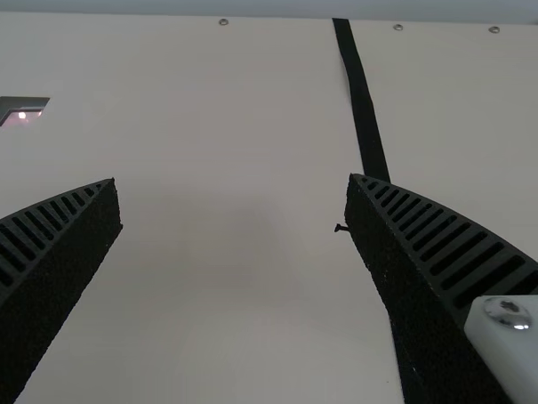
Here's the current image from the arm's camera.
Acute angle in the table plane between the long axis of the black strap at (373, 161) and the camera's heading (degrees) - 3°
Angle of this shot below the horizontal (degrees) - 56°
